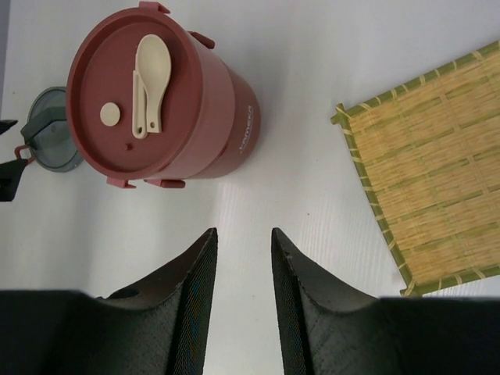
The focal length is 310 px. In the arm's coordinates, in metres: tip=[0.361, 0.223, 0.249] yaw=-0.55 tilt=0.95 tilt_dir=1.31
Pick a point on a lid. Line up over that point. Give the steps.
Lid: at (101, 74)
Going straight down, the gripper lands at: (316, 211)
Gap right in the image ≈ -0.169 m
Gap up in the image ≈ 0.129 m
Image right, in the arm's axes = (cos(yaw), sin(yaw)) = (cos(-0.55), sin(-0.55)) = (0.853, -0.523)
Image up, in the arm's axes = (-sin(yaw), cos(yaw)) = (0.523, 0.853)
Move = gap right × image right + gap up × image up = -0.169 × (0.853, -0.523) + 0.129 × (0.523, 0.853) = (-0.077, 0.198) m
Goal = tip + move = (0.361, 0.223) + (-0.077, 0.198) = (0.284, 0.421) m
Distance to move = √((-0.077)² + 0.198²) = 0.212 m
Lined up to begin with (within 0.02 m)? 0.212 ≥ 0.02, so no
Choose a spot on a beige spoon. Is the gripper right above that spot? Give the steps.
Beige spoon: at (153, 62)
Going straight down, the gripper lands at: (316, 211)
Gap right in the image ≈ -0.103 m
Gap up in the image ≈ 0.124 m
Image right, in the arm's axes = (cos(yaw), sin(yaw)) = (cos(-0.55), sin(-0.55)) = (0.853, -0.523)
Image up, in the arm's axes = (-sin(yaw), cos(yaw)) = (0.523, 0.853)
Move = gap right × image right + gap up × image up = -0.103 × (0.853, -0.523) + 0.124 × (0.523, 0.853) = (-0.023, 0.160) m
Goal = tip + move = (0.361, 0.223) + (-0.023, 0.160) = (0.338, 0.383) m
Distance to move = √((-0.023)² + 0.160²) = 0.162 m
Lined up (within 0.02 m)? 0.162 ≥ 0.02, so no
